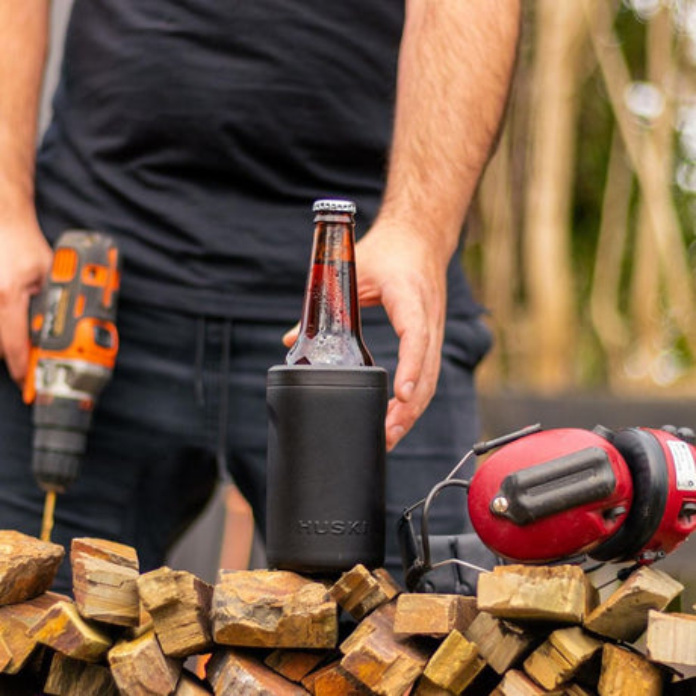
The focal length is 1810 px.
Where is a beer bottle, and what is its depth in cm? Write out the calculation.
Pixel: (332, 294)
Opposite edges: (329, 363), (335, 200)
Size in the image = sqrt((335 - 329)**2 + (363 - 200)**2) = 163 px
True size ~ 12.1 cm
Distance from the camera = focal length * true size / size in the image = 1810 * 12.1 / 163 = 134.4 cm
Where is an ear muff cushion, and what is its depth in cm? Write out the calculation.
Pixel: (642, 495)
Opposite edges: (627, 560), (649, 433)
Size in the image = sqrt((649 - 627)**2 + (560 - 433)**2) = 129 px
True size ~ 8.6 cm
Distance from the camera = focal length * true size / size in the image = 1810 * 8.6 / 129 = 120.7 cm
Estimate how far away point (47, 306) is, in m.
1.608
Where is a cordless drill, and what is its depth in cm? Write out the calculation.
Pixel: (70, 357)
Opposite edges: (46, 539), (88, 233)
Size in the image = sqrt((88 - 46)**2 + (539 - 233)**2) = 309 px
True size ~ 27.4 cm
Distance from the camera = focal length * true size / size in the image = 1810 * 27.4 / 309 = 160.5 cm
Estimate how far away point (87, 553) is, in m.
1.280
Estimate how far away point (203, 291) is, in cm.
168.2
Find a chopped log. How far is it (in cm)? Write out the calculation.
Pixel: (273, 610)
Opposite edges: (214, 602), (338, 621)
Size in the image = sqrt((338 - 214)**2 + (621 - 602)**2) = 125 px
True size ~ 8.5 cm
Distance from the camera = focal length * true size / size in the image = 1810 * 8.5 / 125 = 123.1 cm
